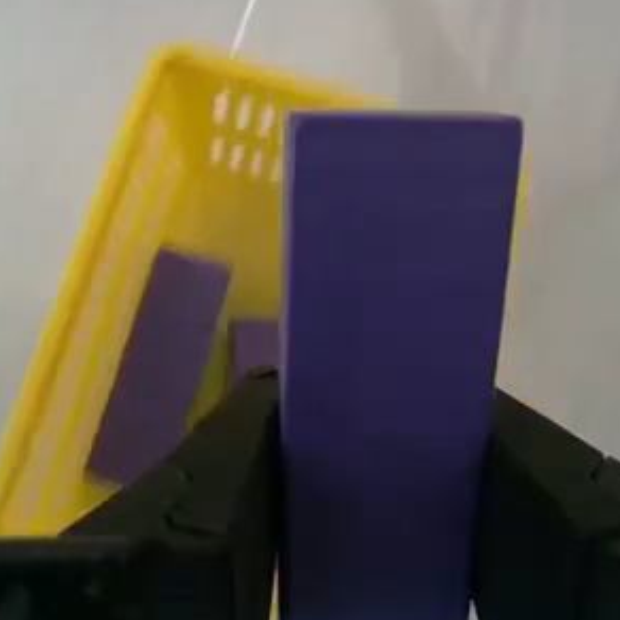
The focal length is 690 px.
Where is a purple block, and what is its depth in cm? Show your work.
Pixel: (402, 179)
Edge pixels: (283, 381), (491, 386)
Size in the image = sqrt((491 - 283)**2 + (386 - 381)**2) = 208 px
Actual size ~ 2.3 cm
Depth = focal length * actual size / size in the image = 690 * 2.3 / 208 = 7.6 cm
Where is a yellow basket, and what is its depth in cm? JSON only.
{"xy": [190, 198], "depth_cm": 23.4}
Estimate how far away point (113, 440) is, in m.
0.191
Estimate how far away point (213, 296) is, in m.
0.206
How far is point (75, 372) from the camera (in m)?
0.188
